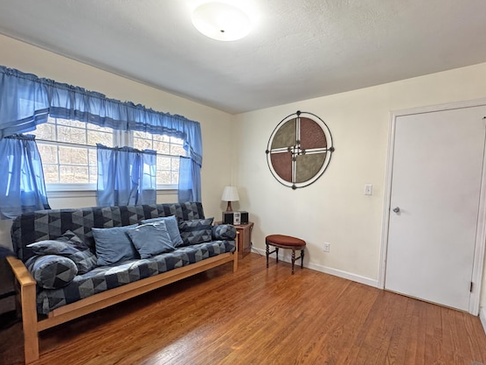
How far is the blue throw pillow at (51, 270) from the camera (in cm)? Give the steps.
Edge pixels: (28, 270), (78, 270)
Actual size ≈ 34.5 cm
Apparent size = 78 - 28 = 50 px
Focal length ≈ 230 px
Distance from the camera = focal length · actual size / apparent size = 230 · 34.5 / 50 = 158.7 cm
